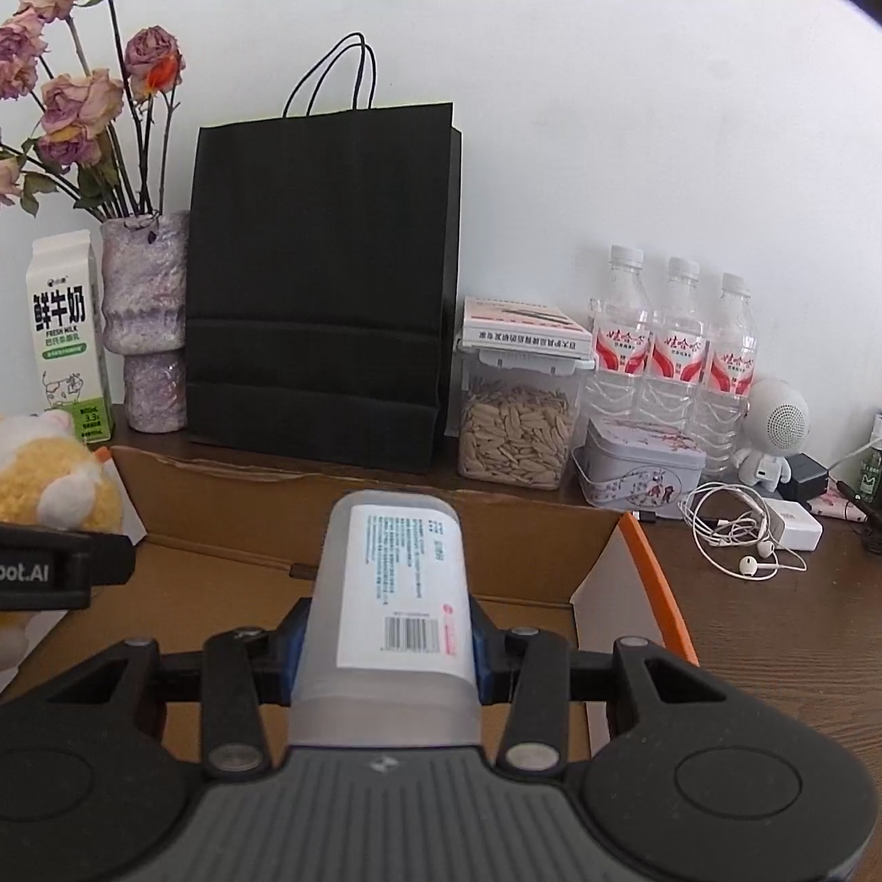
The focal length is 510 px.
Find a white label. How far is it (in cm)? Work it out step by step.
Pixel: (406, 586)
Endpoints: (344, 586), (467, 597)
Apparent size = sqrt((467 - 344)^2 + (597 - 586)^2) = 123 px
Actual size: about 2.8 cm
Distance = focal length * actual size / apparent size = 510 * 2.8 / 123 = 11.6 cm
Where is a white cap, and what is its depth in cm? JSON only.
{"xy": [621, 255], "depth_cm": 40.6}
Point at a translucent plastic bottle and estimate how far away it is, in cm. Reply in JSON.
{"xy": [677, 341], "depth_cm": 41.0}
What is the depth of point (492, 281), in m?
0.48
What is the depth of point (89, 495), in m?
0.15
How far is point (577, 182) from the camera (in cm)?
41.0
